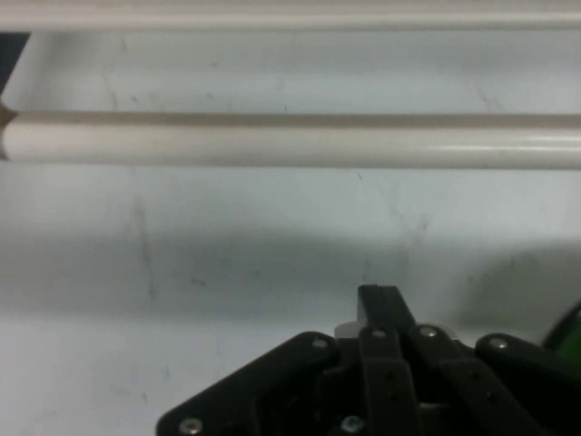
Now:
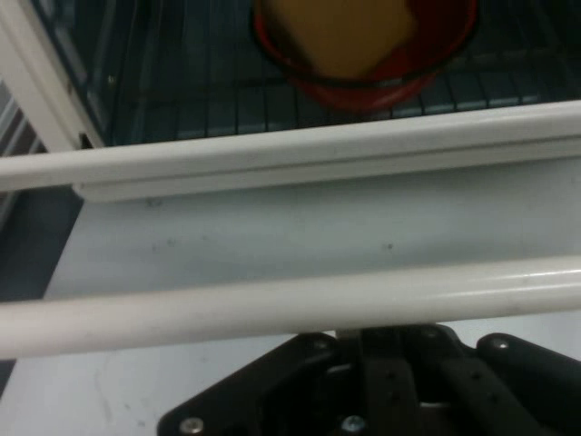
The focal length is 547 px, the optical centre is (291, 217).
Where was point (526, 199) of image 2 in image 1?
out of view
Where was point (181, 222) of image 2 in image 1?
out of view
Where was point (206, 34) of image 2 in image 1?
out of view
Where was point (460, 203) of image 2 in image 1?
out of view
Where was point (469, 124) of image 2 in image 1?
out of view
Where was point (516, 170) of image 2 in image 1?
out of view
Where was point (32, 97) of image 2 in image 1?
out of view
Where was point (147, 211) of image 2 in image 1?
out of view
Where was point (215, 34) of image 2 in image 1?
out of view
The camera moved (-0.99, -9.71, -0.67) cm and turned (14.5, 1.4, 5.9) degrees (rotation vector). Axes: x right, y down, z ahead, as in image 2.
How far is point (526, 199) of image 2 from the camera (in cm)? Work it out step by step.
Match in image 1: out of view, so can't triangulate
Estimated depth ≈ 40.9 cm
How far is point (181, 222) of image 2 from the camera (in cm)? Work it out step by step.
Match in image 1: out of view, so can't triangulate
Estimated depth ≈ 42.8 cm
